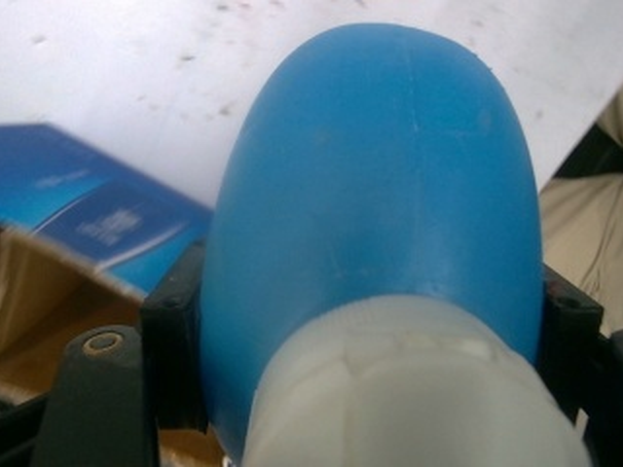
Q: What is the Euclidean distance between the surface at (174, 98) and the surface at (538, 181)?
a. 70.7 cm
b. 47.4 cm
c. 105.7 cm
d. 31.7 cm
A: d
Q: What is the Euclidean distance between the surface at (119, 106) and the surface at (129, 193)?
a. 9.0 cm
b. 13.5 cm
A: a
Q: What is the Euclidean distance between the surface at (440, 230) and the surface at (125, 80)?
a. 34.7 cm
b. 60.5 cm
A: a
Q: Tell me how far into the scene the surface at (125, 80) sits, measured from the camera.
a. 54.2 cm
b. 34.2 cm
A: b
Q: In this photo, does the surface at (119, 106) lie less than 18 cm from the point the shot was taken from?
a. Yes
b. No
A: b
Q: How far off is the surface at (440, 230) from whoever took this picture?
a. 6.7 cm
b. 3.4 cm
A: a
